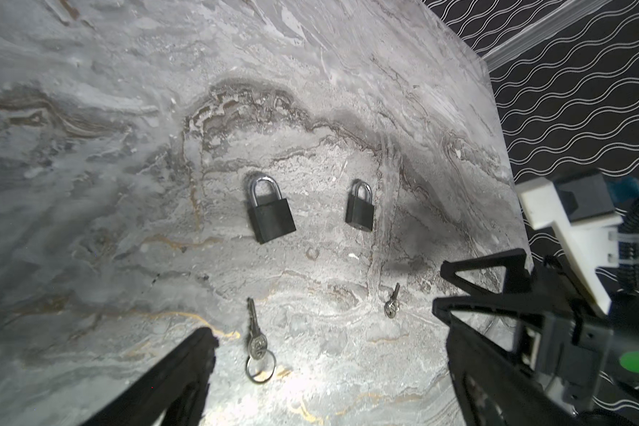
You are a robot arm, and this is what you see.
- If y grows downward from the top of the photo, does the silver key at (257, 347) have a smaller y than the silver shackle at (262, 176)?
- no
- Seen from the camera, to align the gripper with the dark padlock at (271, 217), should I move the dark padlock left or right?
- right
